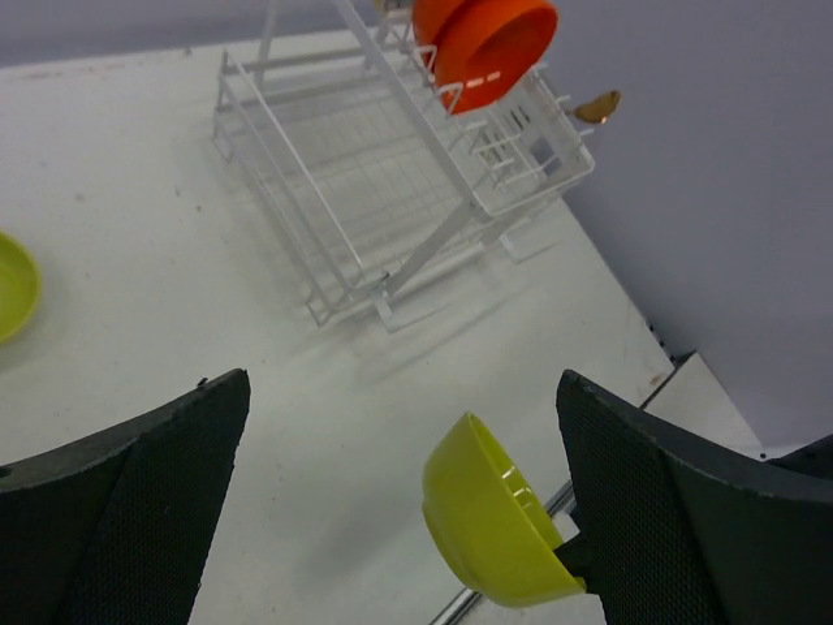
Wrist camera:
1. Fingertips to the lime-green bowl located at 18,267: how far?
Approx. 426 millimetres
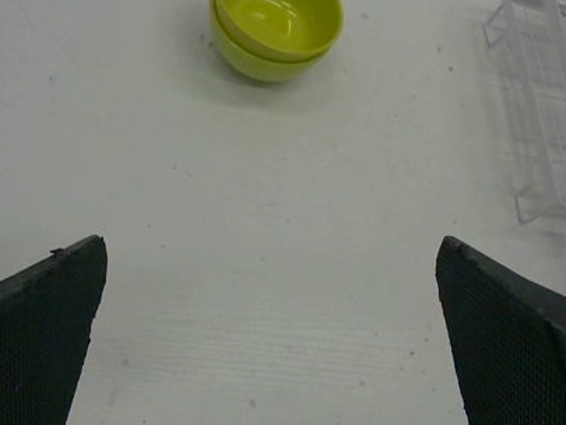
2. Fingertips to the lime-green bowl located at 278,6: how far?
Approx. 404 millimetres
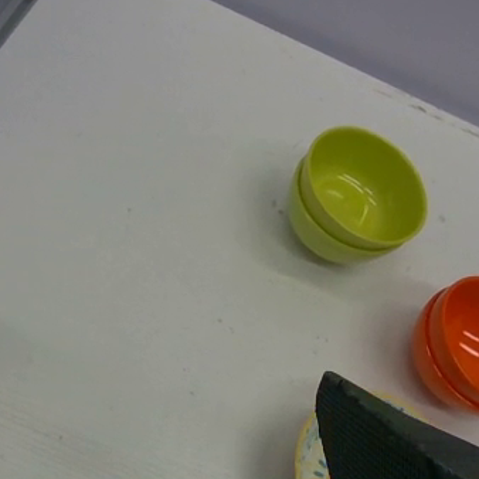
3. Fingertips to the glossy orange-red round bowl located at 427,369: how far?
Approx. 353 millimetres
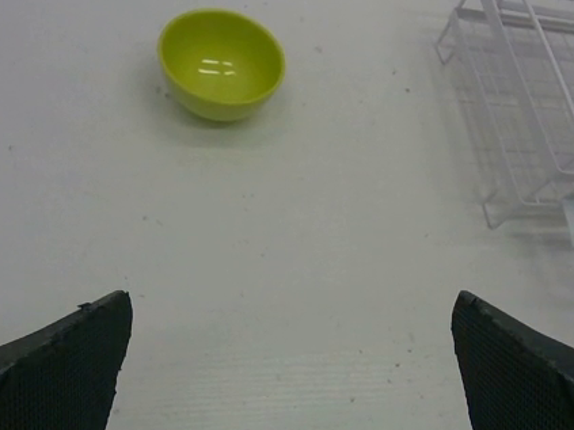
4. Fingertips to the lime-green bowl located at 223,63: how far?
Approx. 412 millimetres
